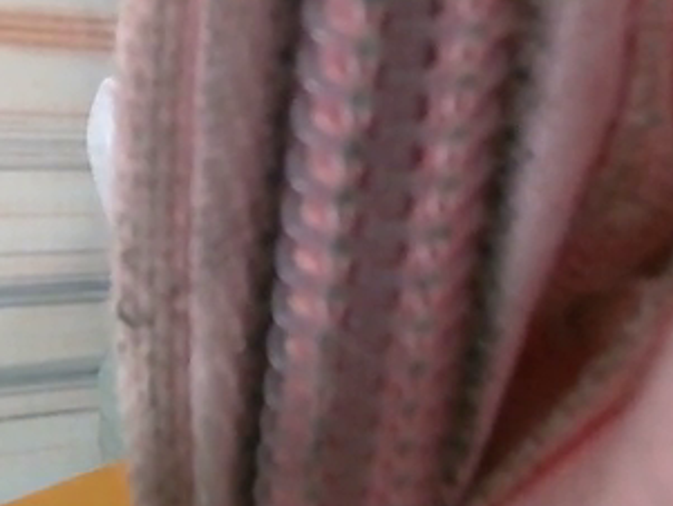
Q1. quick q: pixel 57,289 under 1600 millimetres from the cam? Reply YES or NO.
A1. YES.

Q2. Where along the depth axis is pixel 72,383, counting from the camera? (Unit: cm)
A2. 77.4

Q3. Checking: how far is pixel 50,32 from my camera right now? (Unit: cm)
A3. 73.7

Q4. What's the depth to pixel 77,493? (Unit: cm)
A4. 7.7

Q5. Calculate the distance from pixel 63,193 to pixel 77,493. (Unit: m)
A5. 0.715

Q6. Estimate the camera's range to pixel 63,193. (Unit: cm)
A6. 75.6

